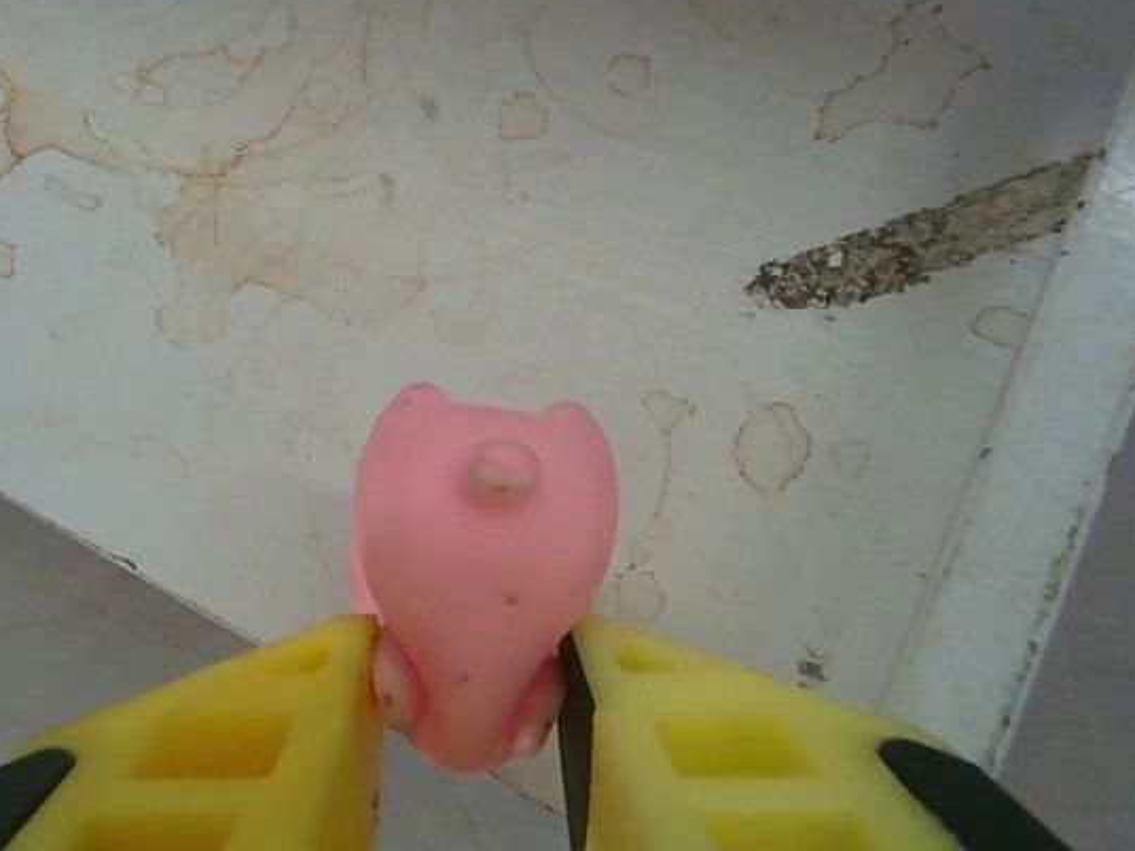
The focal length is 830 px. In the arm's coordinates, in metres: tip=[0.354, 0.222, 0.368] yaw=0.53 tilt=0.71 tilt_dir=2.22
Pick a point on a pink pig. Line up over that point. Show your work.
Pink pig: pixel (483, 502)
Going straight down, the gripper lands at: (471, 659)
Gap right in the image ≈ 0.004 m
Gap up in the image ≈ 0.016 m
Image right, in the arm's axes = (cos(yaw), sin(yaw)) = (cos(0.53), sin(0.53)) = (0.863, 0.506)
Image up, in the arm's axes = (-sin(yaw), cos(yaw)) = (-0.506, 0.863)
Move = gap right · image right + gap up · image up = 0.004 · (0.863, 0.506) + 0.016 · (-0.506, 0.863) = (-0.005, 0.016) m
New position = tip + move = (0.354, 0.222) + (-0.005, 0.016) = (0.349, 0.238) m
Length of the move = √((-0.005)² + 0.016²) = 0.017 m
Lined up to begin with (within 0.02 m)? 0.017 < 0.02, so yes
